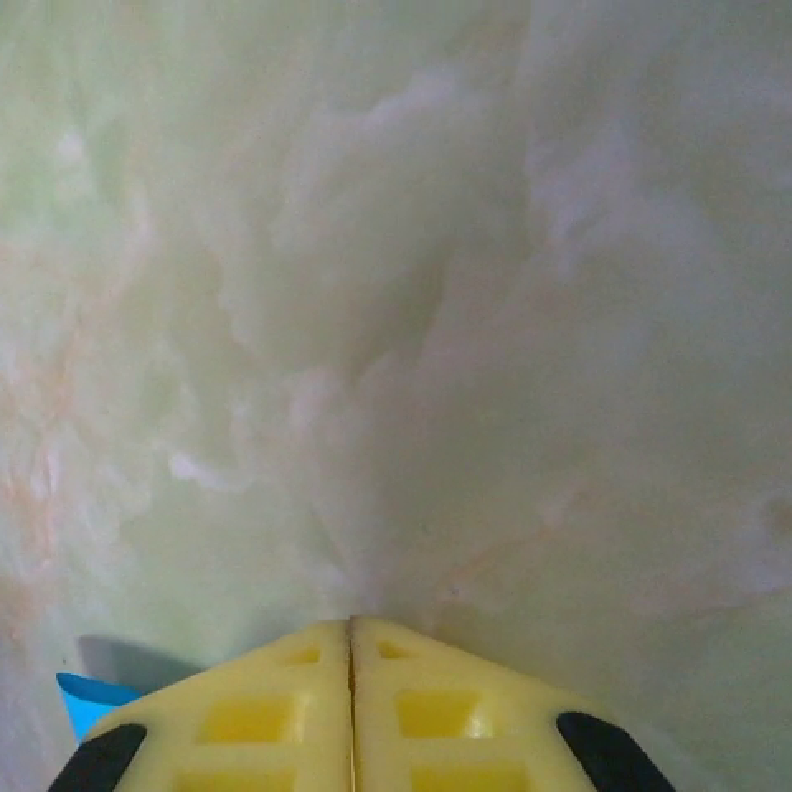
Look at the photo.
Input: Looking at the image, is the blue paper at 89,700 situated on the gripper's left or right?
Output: The answer is left.
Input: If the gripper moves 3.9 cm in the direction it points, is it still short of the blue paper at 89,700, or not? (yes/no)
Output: no
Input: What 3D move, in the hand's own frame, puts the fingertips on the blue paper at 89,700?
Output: Go 5.5 cm left, 4.5 cm down and 2.8 cm forward.
